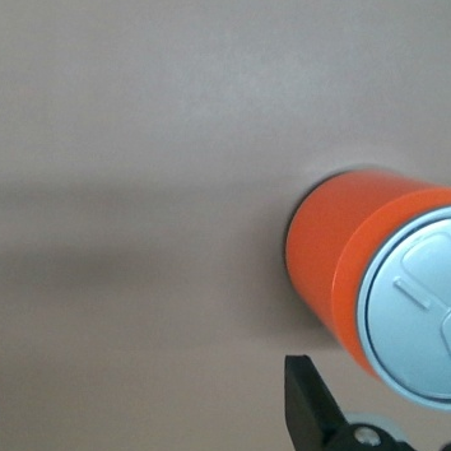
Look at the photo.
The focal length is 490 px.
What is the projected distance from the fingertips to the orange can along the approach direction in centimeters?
20.6 centimetres forward.
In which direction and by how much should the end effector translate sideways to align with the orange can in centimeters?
Should be 21.8 centimetres to the right.
